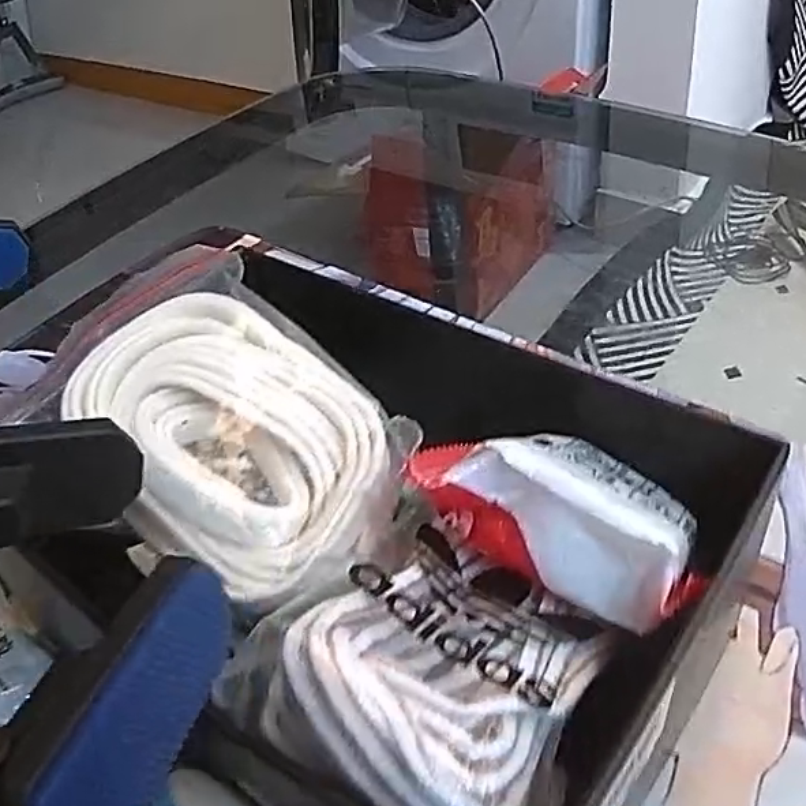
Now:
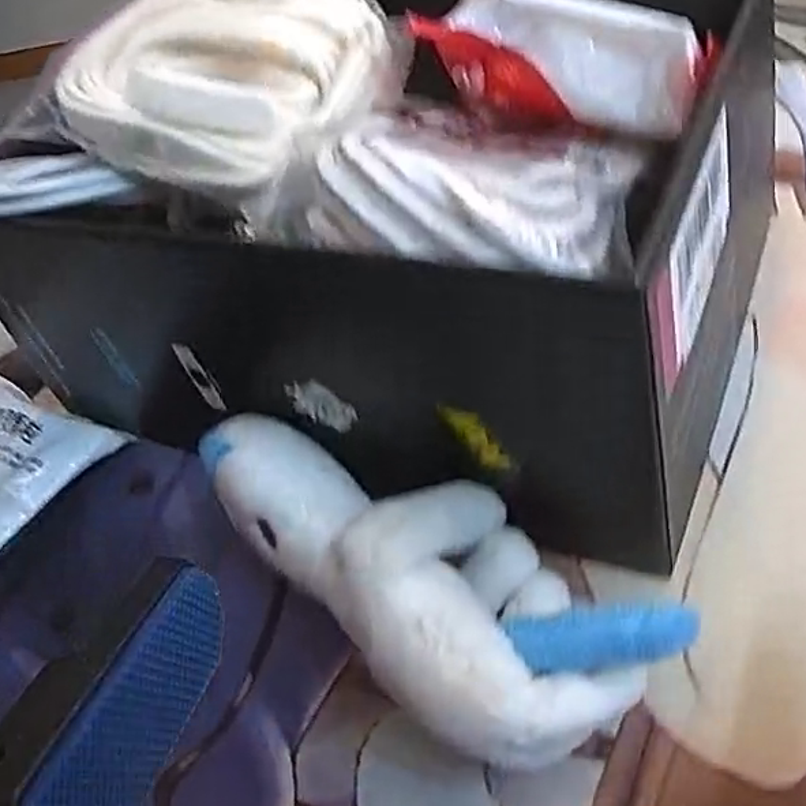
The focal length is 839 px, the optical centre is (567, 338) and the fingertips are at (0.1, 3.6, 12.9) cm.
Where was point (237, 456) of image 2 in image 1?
out of view
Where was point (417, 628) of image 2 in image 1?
out of view
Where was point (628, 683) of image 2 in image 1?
out of view
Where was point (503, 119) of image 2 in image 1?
[480, 572]
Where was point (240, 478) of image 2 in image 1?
out of view
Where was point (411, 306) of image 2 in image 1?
out of view
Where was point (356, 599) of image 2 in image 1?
out of view
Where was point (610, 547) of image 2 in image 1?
out of view
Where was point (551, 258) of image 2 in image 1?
out of view
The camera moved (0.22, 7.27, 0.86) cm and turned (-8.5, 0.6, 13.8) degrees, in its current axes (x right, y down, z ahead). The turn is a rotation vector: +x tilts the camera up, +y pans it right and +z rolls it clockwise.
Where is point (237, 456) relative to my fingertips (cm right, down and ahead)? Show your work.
In image 1: out of view, so can't triangulate
Estimated depth: about 14.2 cm
Right of the camera: about -5.9 cm
Down from the camera: about 2.1 cm
Offset = (right, down, depth) - fingertips = (-5.9, 2.1, 14.2) - (0.1, 3.6, 12.9) = (-6.0, -1.5, 1.3) cm
Between the fingers? no
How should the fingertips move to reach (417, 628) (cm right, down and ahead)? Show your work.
In image 1: out of view, so can't triangulate
Estimated depth: about 11.6 cm
Right of the camera: about -2.2 cm
Down from the camera: about 4.2 cm
Offset = (right, down, depth) - fingertips = (-2.2, 4.2, 11.6) - (0.1, 3.6, 12.9) = (-2.3, 0.6, -1.3) cm
Between the fingers? maybe
